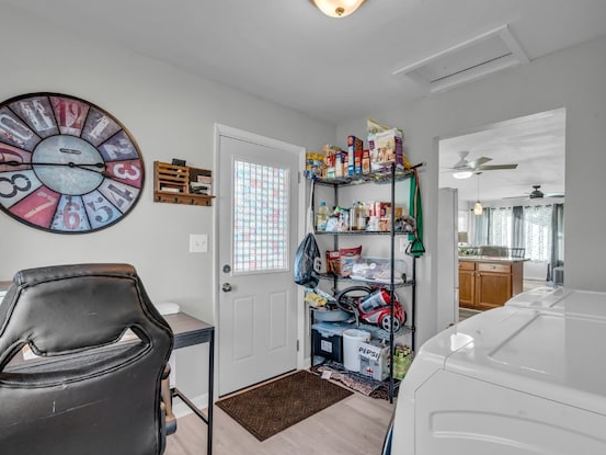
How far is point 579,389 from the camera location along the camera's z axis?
62cm

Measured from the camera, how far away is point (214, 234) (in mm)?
2511

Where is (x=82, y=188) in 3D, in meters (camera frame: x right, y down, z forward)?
(-1.24, -0.22, 1.91)

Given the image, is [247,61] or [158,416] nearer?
[158,416]

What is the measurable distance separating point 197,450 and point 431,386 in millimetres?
1753

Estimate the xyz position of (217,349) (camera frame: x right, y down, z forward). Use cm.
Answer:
(-65, 92, 254)

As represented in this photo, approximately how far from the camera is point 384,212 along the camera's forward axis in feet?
9.14

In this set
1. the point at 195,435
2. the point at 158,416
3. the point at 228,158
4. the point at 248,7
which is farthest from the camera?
the point at 228,158

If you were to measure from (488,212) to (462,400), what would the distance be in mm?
10905

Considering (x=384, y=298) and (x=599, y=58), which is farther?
(x=384, y=298)

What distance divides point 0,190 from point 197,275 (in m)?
1.17

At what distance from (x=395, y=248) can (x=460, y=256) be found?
4.43 meters

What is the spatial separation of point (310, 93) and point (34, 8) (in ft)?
5.67

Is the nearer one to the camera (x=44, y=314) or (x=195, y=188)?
(x=44, y=314)

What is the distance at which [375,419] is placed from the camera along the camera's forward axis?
225 cm

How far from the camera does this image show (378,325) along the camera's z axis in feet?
9.00

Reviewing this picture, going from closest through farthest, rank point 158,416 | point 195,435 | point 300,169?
point 158,416 < point 195,435 < point 300,169

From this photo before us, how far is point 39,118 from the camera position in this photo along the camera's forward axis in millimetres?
1787

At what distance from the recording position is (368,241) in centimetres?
311

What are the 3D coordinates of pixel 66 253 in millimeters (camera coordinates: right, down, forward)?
(-1305, 145, 1873)

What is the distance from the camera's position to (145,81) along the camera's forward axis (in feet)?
7.20

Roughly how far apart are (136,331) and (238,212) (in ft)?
5.53

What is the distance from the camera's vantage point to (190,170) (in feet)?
7.67
